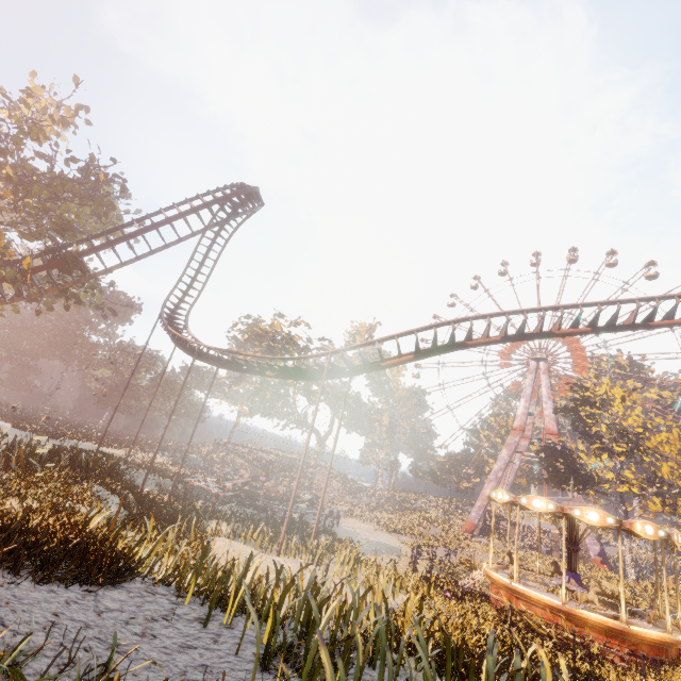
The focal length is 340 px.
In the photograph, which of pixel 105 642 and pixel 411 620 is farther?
pixel 411 620

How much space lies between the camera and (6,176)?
17.3 m

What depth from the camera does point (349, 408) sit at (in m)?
68.4

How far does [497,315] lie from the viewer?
55.4ft

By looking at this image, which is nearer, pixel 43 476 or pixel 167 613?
pixel 167 613

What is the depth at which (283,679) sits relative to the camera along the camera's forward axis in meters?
4.15

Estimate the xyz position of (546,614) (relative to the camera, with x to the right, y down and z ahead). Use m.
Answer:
(8.43, 11.22, 13.94)

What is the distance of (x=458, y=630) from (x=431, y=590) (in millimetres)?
3524

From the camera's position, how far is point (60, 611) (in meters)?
4.08

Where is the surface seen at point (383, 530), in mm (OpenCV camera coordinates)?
(3906, 17214, 30859)

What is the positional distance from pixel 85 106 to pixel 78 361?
5439cm

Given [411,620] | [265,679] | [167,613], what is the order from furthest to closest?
[411,620]
[167,613]
[265,679]

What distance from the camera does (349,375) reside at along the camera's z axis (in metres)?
17.7

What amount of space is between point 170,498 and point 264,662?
66.4ft

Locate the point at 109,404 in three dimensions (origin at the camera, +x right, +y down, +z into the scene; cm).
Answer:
(-3921, 1091, 5769)

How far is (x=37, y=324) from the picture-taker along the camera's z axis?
76.2m

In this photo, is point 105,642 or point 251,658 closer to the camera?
point 105,642

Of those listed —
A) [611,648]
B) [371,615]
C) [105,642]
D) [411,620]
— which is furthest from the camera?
[611,648]

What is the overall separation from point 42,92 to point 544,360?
62.5 meters

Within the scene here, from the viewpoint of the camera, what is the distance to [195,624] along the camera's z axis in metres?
4.93

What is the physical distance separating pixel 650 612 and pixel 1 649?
2090cm

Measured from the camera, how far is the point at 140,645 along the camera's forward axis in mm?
3898

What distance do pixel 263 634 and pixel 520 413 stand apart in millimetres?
53354
